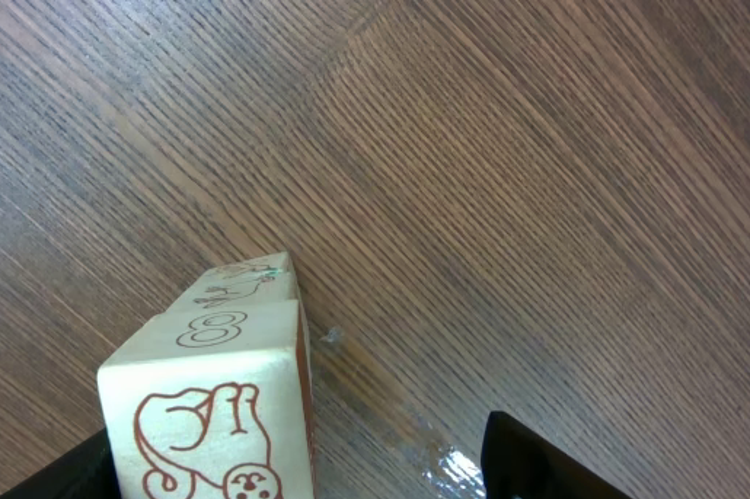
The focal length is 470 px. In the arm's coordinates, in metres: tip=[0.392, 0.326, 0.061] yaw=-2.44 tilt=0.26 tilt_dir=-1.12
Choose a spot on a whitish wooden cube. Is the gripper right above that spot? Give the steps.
Whitish wooden cube: at (203, 383)
Going straight down, the gripper lands at: (319, 433)
Offset right in the picture: about -0.019 m
Offset up in the picture: about 0.020 m
Picture right, in the arm's axes = (cos(yaw), sin(yaw)) = (cos(-2.44), sin(-2.44)) = (-0.764, -0.645)
Picture up, in the arm's axes = (-sin(yaw), cos(yaw)) = (0.645, -0.764)
Move = offset right * picture right + offset up * picture up = -0.019 * (-0.764, -0.645) + 0.020 * (0.645, -0.764) = (0.027, -0.003) m
Target = tip + move = (0.392, 0.326) + (0.027, -0.003) = (0.419, 0.323) m
Distance to move = sqrt(0.027^2 + (-0.003)^2) = 0.027 m
Lined up (within 0.02 m)? 0.027 >= 0.02, so no
